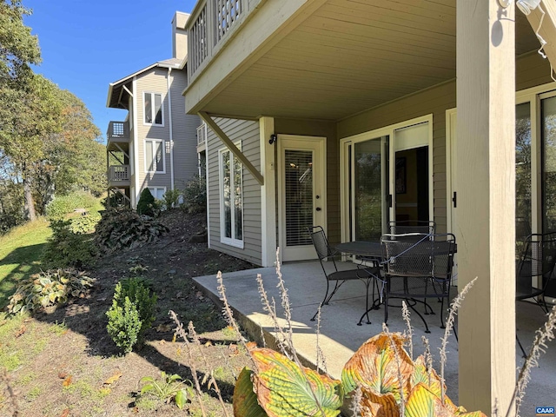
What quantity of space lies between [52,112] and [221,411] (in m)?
15.4

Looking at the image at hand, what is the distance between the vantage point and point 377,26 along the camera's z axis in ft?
8.66

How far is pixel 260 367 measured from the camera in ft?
2.89

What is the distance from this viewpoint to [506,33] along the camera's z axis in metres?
1.20

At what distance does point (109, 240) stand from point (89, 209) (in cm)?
1310

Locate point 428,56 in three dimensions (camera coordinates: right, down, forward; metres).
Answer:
(1.41, -1.41, 3.27)

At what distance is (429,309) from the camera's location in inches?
127

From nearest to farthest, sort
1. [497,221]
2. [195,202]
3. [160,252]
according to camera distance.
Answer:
[497,221] < [160,252] < [195,202]

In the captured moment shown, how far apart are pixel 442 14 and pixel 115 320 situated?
3.30m

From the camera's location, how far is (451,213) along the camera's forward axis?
4.05 meters

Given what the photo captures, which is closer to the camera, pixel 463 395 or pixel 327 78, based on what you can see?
pixel 463 395

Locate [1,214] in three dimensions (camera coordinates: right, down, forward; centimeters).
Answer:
(-1370, 28, 1734)

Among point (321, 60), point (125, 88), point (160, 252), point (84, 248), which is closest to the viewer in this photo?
point (321, 60)

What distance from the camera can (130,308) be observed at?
2.78 metres

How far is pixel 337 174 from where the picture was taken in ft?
19.9

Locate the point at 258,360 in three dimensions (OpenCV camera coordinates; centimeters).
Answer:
(-5, 39, 91)

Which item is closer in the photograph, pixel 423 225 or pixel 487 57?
pixel 487 57

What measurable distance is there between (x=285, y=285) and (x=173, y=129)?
14617mm

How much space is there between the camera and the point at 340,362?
222cm

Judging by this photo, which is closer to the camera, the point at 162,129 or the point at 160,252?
the point at 160,252

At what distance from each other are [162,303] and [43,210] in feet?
63.4

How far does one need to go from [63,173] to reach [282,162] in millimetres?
18962

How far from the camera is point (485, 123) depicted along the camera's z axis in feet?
3.86
